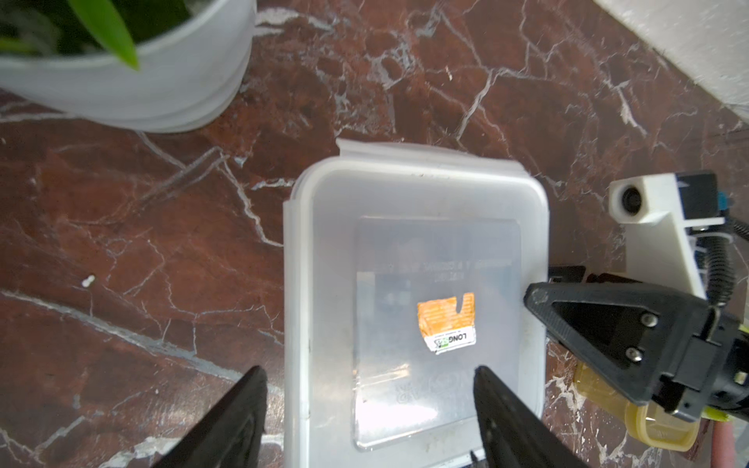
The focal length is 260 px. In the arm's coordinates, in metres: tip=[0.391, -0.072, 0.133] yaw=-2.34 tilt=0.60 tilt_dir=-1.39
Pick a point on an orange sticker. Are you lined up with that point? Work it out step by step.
Orange sticker: pixel (446, 320)
Where the gripper would land, going straight down: (316, 302)
Gap right in the image ≈ 0.073 m
Gap up in the image ≈ -0.003 m
Image right, in the arm's axes = (cos(yaw), sin(yaw)) = (cos(-2.34), sin(-2.34)) = (-0.696, -0.718)
Image up, in the arm's axes = (-sin(yaw), cos(yaw)) = (0.718, -0.696)
Move = gap right * image right + gap up * image up = 0.073 * (-0.696, -0.718) + (-0.003) * (0.718, -0.696) = (-0.053, -0.050) m
Goal = tip + move = (0.391, -0.072) + (-0.053, -0.050) = (0.338, -0.122) m
Length of the move = sqrt((-0.053)^2 + (-0.050)^2) = 0.073 m
Lined up (within 0.02 m)? 0.073 >= 0.02, so no
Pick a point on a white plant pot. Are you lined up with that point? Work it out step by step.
White plant pot: pixel (134, 81)
Where the gripper would land, going straight down: (316, 302)
Gap right in the image ≈ -0.075 m
Gap up in the image ≈ 0.095 m
Image right, in the arm's axes = (cos(yaw), sin(yaw)) = (cos(-2.34), sin(-2.34)) = (-0.696, -0.718)
Image up, in the arm's axes = (-sin(yaw), cos(yaw)) = (0.718, -0.696)
Move = gap right * image right + gap up * image up = -0.075 * (-0.696, -0.718) + 0.095 * (0.718, -0.696) = (0.120, -0.012) m
Goal = tip + move = (0.391, -0.072) + (0.120, -0.012) = (0.511, -0.084) m
Length of the move = sqrt(0.120^2 + (-0.012)^2) = 0.121 m
Lined up (within 0.02 m)? 0.121 >= 0.02, so no
